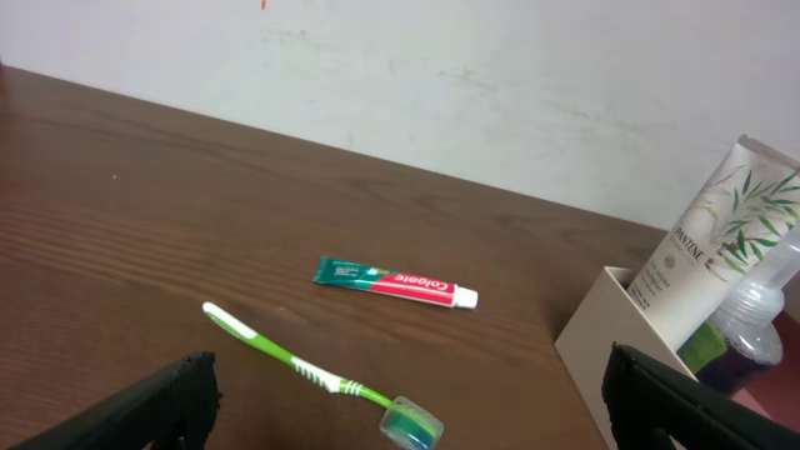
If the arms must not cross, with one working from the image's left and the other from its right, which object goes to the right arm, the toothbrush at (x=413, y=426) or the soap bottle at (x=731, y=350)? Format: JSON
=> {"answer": "the soap bottle"}
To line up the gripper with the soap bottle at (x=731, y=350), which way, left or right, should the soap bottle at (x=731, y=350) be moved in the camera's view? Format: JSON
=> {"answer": "left"}
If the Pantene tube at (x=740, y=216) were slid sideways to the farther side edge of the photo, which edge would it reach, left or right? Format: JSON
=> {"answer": "left"}
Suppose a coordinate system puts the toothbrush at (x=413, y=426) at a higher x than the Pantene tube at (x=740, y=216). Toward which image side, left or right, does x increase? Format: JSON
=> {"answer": "left"}
